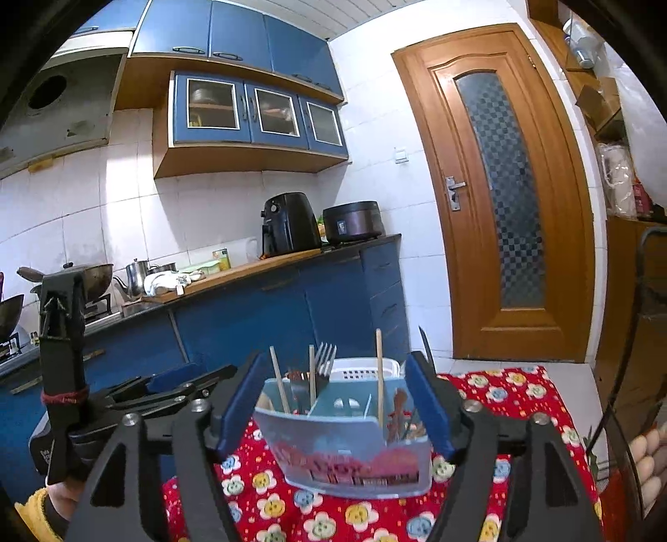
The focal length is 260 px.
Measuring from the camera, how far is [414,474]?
0.682 feet

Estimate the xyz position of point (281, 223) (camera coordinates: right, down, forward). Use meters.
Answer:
(-0.235, -0.295, 1.092)

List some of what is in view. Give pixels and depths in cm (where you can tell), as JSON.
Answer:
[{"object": "white plastic basket", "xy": [367, 367], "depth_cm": 41.6}, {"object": "red flowered tablecloth", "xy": [334, 517]}, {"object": "light-blue utensil caddy", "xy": [346, 446], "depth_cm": 21.0}]

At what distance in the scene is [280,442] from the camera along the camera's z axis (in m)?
0.24

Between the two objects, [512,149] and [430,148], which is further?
[430,148]

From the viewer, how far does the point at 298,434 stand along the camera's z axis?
22.4 centimetres

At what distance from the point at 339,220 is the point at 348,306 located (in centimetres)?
47.9

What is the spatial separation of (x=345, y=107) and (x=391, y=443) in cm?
179.0

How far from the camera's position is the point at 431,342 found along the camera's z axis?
1527 mm

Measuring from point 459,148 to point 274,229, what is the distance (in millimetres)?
1031

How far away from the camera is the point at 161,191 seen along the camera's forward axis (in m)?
0.92

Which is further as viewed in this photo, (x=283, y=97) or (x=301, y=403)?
(x=283, y=97)

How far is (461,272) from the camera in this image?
4.155 ft

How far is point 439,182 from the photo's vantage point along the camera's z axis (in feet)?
3.92

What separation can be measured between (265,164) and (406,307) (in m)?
1.20

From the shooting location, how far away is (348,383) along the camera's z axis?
0.27 metres

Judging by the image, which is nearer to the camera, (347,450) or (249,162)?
(347,450)

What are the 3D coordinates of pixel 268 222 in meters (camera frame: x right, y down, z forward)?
(-0.300, -0.309, 1.117)
